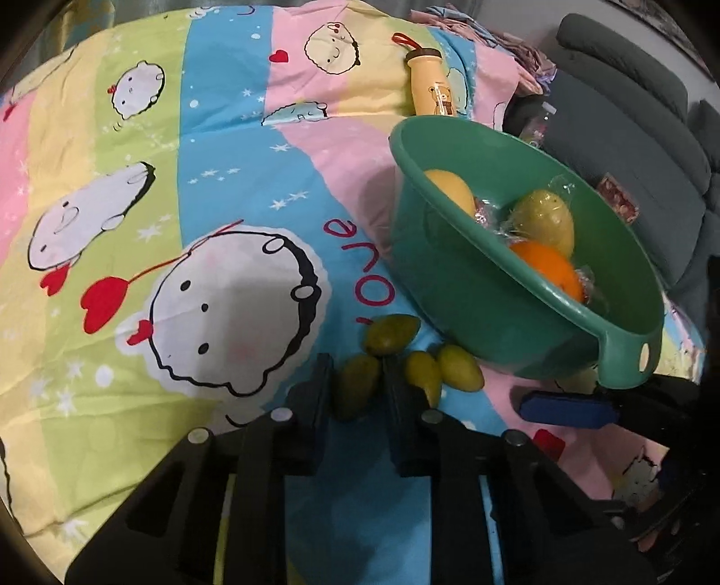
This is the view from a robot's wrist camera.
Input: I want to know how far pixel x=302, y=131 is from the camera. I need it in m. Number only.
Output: 0.28
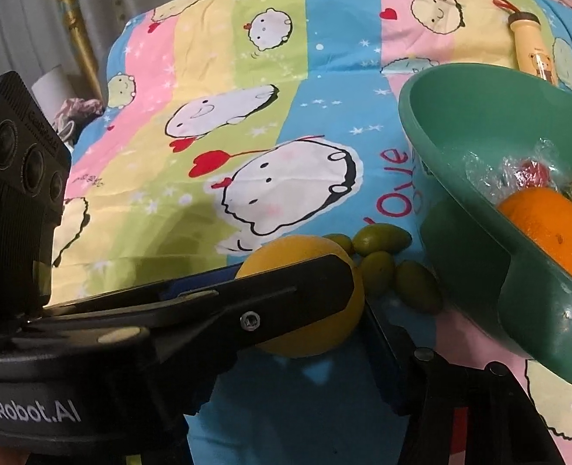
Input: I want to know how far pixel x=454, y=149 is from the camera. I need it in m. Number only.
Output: 0.15
